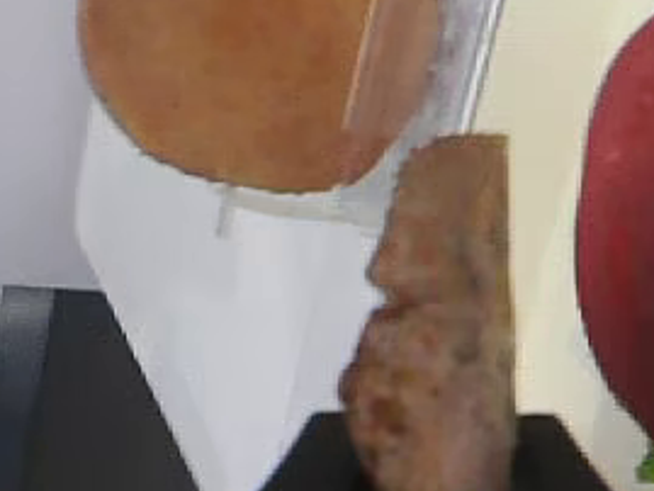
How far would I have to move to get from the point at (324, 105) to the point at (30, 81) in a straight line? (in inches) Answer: Approximately 20.3 inches.
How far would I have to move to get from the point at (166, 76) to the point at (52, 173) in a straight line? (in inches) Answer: Approximately 20.8 inches.
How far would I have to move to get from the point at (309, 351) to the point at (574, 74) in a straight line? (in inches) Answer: Approximately 7.1 inches.
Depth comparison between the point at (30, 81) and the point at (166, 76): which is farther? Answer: The point at (30, 81).
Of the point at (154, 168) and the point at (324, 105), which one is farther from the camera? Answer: The point at (154, 168).
